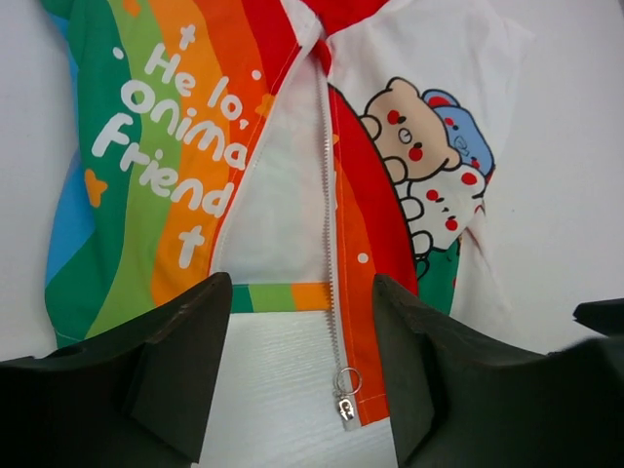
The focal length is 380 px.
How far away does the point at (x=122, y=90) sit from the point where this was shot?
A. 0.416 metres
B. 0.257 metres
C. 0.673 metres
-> B
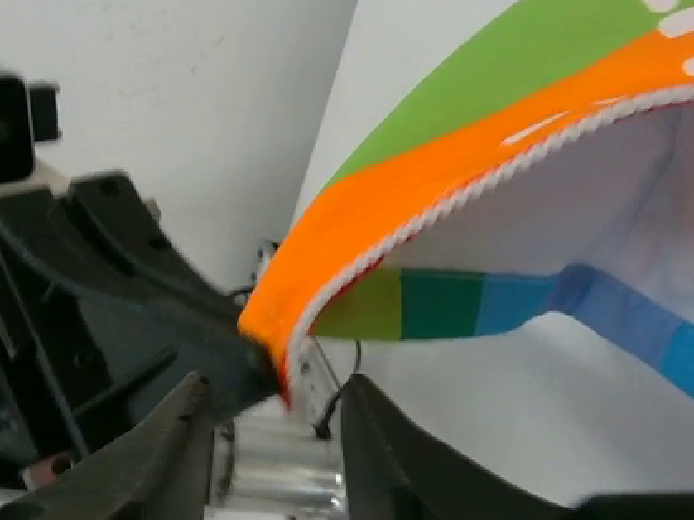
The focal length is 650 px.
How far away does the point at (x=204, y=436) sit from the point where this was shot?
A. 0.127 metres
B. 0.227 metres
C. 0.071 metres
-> A
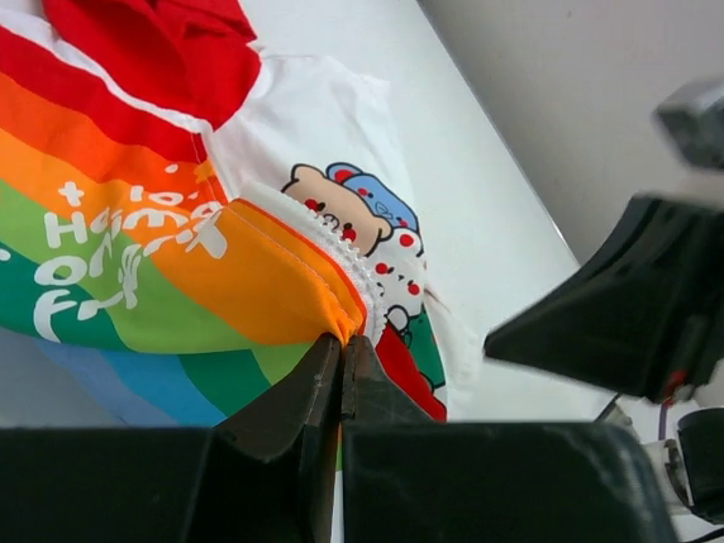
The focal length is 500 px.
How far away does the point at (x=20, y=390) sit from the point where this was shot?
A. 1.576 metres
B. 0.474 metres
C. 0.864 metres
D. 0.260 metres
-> D
